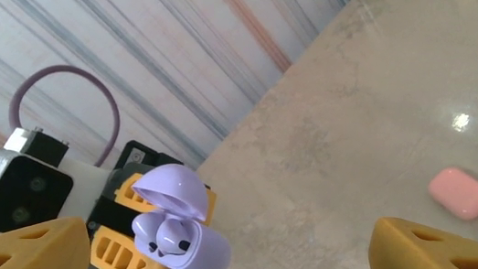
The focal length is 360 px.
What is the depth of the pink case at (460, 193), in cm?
40.5
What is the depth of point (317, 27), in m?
0.896
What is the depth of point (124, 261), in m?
0.180
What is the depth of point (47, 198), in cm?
20.0
